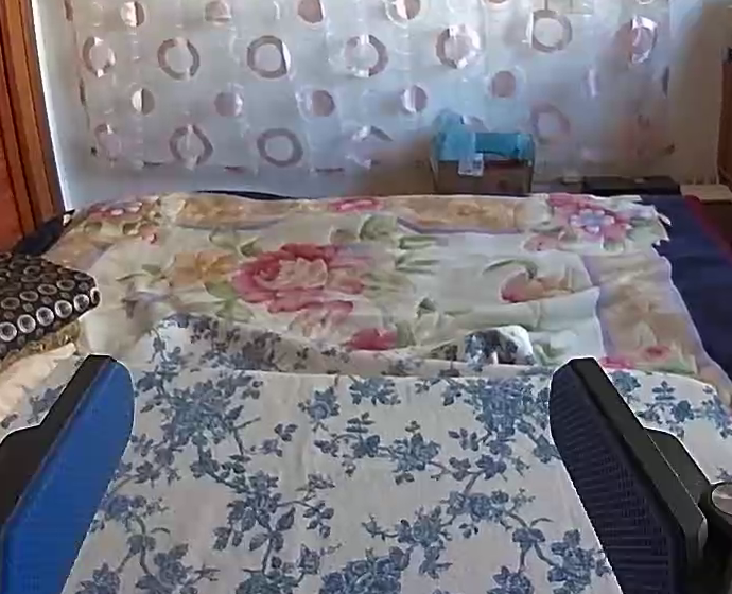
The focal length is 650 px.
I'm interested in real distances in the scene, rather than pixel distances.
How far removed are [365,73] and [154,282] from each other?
3.661 ft

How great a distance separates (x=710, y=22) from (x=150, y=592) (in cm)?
216.8

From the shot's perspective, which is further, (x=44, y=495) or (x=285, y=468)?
(x=285, y=468)

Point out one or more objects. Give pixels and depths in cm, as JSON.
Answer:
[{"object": "pink-flowered quilt", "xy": [368, 268], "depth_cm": 125.6}]

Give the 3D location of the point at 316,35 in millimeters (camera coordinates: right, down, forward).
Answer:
(-154, -817, 1984)

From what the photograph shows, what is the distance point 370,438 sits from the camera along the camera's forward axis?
16.73 inches

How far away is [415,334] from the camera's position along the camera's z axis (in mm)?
1043

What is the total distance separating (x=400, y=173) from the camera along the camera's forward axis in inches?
85.05

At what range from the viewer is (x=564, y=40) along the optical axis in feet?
6.25

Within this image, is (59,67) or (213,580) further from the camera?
(59,67)

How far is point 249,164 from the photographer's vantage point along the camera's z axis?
2194mm

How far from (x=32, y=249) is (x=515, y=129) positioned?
1.47 metres

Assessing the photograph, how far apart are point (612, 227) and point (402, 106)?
0.96 meters

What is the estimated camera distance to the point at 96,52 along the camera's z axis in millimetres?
2055

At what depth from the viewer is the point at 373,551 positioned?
34.2 cm

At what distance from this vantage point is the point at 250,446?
16.76 inches

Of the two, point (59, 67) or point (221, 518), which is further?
point (59, 67)

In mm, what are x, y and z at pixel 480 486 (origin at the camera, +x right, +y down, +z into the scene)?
(67, 113, 380)
